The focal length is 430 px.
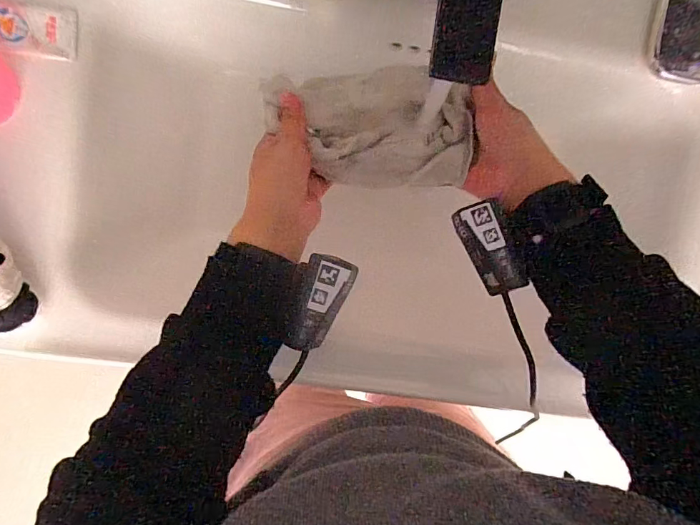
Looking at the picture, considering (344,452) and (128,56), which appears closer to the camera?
(344,452)

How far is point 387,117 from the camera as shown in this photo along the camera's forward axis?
1.171ft

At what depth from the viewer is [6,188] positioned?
0.377 metres

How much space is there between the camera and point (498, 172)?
0.337 meters

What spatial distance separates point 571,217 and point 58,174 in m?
0.438

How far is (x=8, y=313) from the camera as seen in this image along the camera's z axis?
1.180 feet

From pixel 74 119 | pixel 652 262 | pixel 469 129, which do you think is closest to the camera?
pixel 652 262

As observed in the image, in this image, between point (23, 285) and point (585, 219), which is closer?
point (585, 219)

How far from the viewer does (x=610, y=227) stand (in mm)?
306

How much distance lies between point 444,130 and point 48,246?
366 millimetres

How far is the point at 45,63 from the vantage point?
373 mm

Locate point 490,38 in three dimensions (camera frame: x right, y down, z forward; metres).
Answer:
(0.086, -0.136, 0.264)

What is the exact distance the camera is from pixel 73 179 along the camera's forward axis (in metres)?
0.399

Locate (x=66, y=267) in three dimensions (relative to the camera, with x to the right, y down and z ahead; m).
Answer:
(-0.264, 0.005, 0.396)

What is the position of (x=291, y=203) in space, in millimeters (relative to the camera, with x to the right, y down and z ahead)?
(-44, -44, 323)

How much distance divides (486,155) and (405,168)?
0.212ft

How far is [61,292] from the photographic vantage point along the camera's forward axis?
394 mm

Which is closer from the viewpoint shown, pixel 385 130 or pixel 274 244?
pixel 274 244

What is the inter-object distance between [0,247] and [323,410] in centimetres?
34.3

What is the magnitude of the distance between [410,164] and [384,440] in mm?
222

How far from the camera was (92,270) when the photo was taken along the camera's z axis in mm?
413

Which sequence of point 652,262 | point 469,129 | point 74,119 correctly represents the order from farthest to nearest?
point 74,119 → point 469,129 → point 652,262

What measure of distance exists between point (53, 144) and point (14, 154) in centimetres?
3.2
